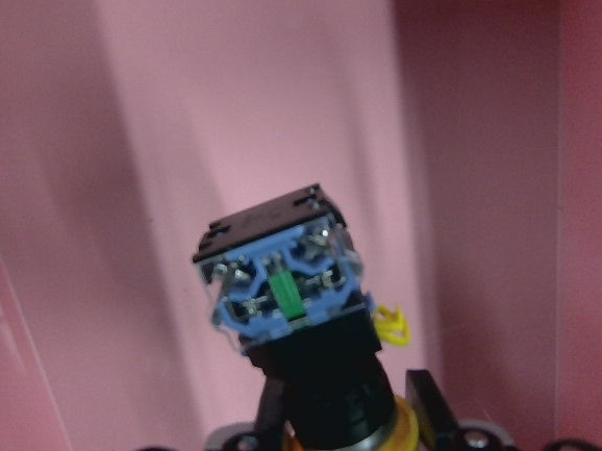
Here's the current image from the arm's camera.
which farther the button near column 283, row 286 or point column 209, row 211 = point column 209, row 211
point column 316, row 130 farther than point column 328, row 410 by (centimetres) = 7.9
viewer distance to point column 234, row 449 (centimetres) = 11.0
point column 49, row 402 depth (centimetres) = 21.7
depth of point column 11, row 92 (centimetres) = 18.2
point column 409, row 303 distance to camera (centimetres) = 21.5
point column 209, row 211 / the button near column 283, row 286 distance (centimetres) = 10.9
